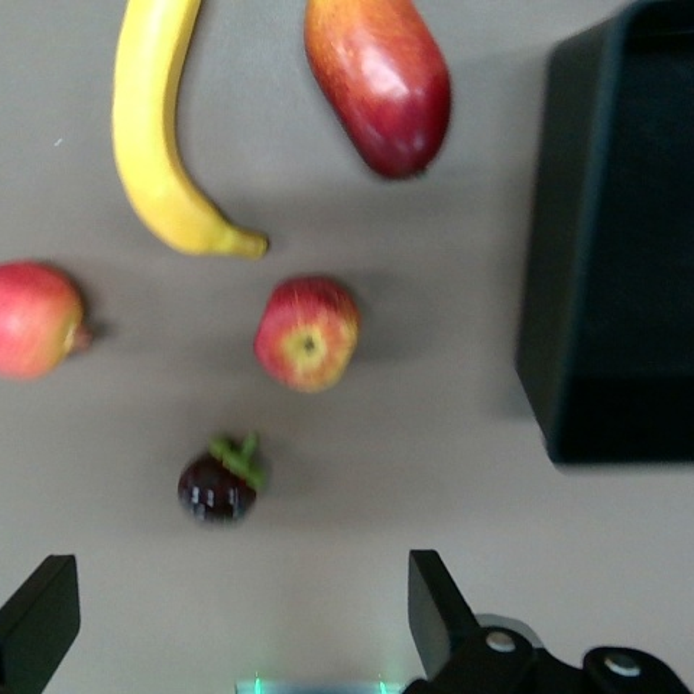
claw tip to the box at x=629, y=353 distance: 35.7cm
the fruit group at x=311, y=318 forward distance from tips along the approach axis: 18.7cm
required lateral move for the fruit group at x=311, y=318: right
